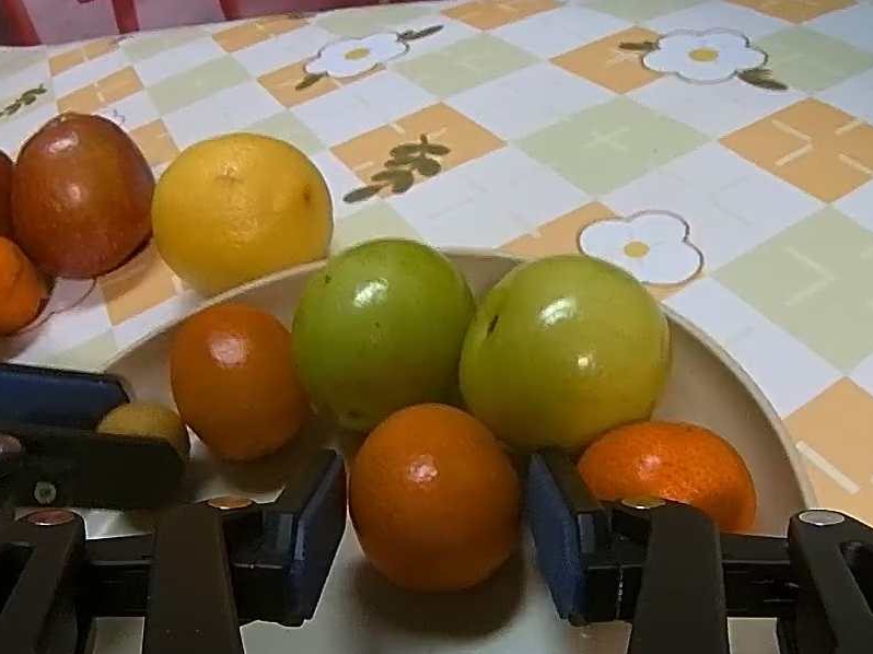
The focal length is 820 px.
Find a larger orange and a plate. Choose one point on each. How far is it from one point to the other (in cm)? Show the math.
Larger orange: pixel (234, 381), depth: about 19.7 cm
Plate: pixel (368, 638), depth: about 16.4 cm
Offset in the image plane: about 6.3 cm
Depth offset = 19.7 - 16.4 = 3.3 cm
Distance = sqrt(offset in the image plane^2 + depth offset^2) = sqrt(6.3^2 + 3.3^2) = 7.1 cm
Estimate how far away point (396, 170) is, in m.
0.323
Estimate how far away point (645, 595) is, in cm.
7.6
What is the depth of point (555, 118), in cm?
32.8
